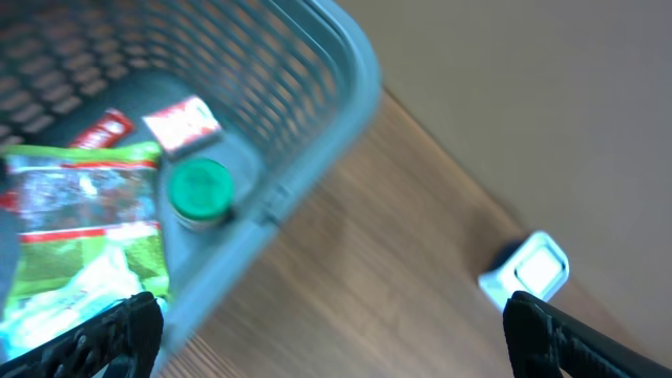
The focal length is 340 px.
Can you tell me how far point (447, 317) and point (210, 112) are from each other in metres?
0.479

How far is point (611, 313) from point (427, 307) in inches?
17.52

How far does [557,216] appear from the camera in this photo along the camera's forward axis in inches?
24.05

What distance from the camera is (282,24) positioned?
0.964ft

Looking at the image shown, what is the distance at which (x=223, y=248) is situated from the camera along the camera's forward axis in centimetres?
19.8

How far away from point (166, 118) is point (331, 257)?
29.5cm

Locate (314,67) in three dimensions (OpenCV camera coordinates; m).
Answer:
(-0.019, -0.107, 0.299)

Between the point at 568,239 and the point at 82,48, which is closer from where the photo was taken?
the point at 82,48

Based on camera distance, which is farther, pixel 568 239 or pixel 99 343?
pixel 568 239

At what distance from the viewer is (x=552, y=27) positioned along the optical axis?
1.335 feet

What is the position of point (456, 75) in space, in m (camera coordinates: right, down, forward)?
(0.188, -0.181, 0.535)

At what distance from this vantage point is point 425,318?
538 millimetres

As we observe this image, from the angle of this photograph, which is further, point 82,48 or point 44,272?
point 82,48

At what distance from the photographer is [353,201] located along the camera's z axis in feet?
1.808

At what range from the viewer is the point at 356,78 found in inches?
10.28

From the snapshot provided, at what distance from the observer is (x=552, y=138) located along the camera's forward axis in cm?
50.9

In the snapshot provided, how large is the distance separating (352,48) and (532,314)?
233 mm

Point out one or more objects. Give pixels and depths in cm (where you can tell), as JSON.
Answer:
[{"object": "red bar wrapper", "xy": [102, 132], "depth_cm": 40.5}, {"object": "grey-blue plastic mesh basket", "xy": [352, 72]}, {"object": "small red-and-white sachet", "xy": [184, 124], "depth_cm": 43.6}, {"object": "round green cap", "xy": [201, 191], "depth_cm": 35.9}, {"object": "green-and-clear crinkled snack packet", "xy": [89, 214]}]
